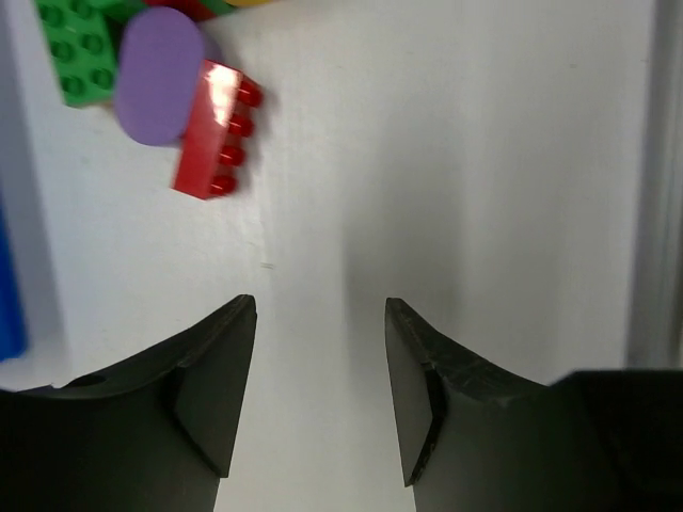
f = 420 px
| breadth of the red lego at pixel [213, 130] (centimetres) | 3.1 |
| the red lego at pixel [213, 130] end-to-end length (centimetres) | 6.4 |
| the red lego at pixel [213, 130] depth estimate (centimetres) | 20.1 |
